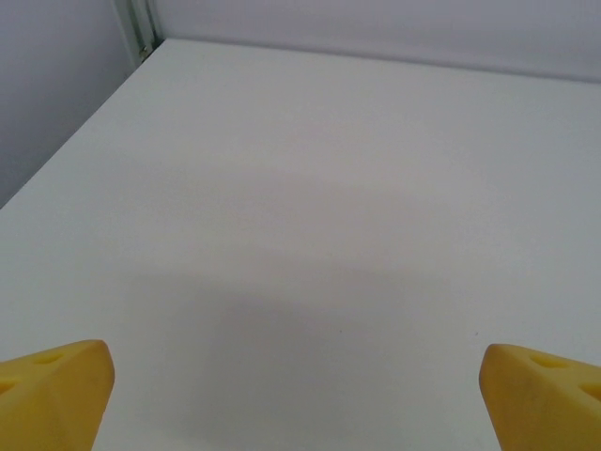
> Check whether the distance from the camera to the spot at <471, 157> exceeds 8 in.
yes
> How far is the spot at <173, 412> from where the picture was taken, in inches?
7.2 in.
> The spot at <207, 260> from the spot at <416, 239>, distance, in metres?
Roughly 0.141 m.
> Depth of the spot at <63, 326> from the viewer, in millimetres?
209 mm or so.
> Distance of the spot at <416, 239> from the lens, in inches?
I'd say 9.9 in.
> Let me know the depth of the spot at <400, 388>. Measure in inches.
About 7.5 in from the camera.
